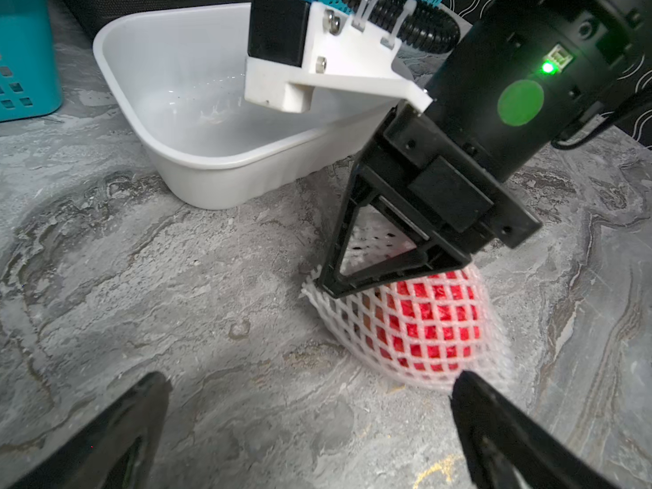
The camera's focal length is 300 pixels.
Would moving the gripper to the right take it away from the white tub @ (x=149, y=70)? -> Yep
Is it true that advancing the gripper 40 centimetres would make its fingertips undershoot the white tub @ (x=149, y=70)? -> Nope
